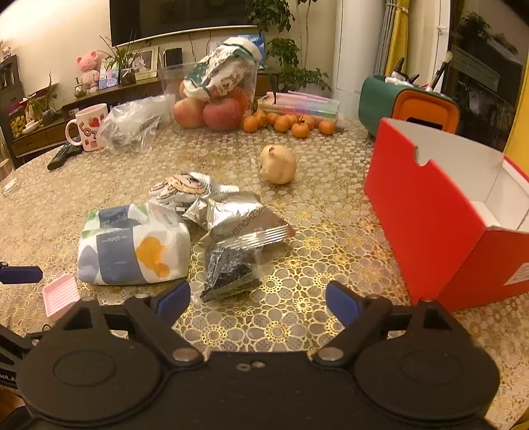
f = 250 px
(1) Check whether the width of the tan plush toy near (x=278, y=163) is under 0.12 metres. Yes or no?
Solution: Yes
(2) Distance of the tan plush toy near (x=278, y=163) relative to the red shoebox near (x=450, y=202) in meters? Roughly is fine.
Solution: 0.20
(3) The tan plush toy near (x=278, y=163) or the red shoebox near (x=450, y=202): which one is nearer the camera?
Solution: red shoebox
